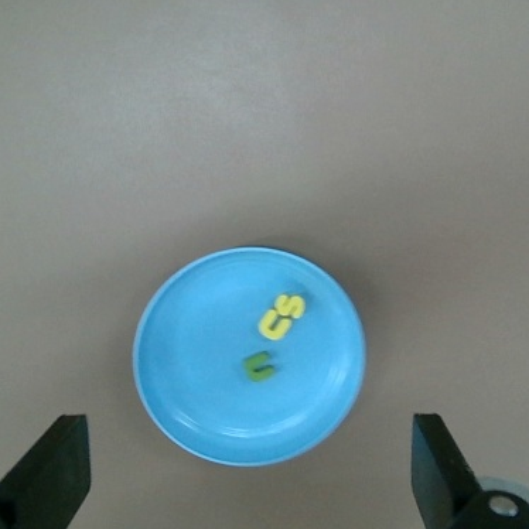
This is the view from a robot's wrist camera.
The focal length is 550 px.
Input: Give the along-axis distance from the fingertip plane to the blue plate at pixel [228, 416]. Report lengths in cm. A rough figure will do. Reply in plain English.
Output: In the gripper's forward direction, the gap from the tips to the blue plate measures 32 cm.
Input: How much do the fingers need to go left or right to get in line with the blue plate, in cm? A rough figure will do. Reply in plain English.
Output: The left-right offset of the blue plate with respect to the end effector is 4 cm to the left.
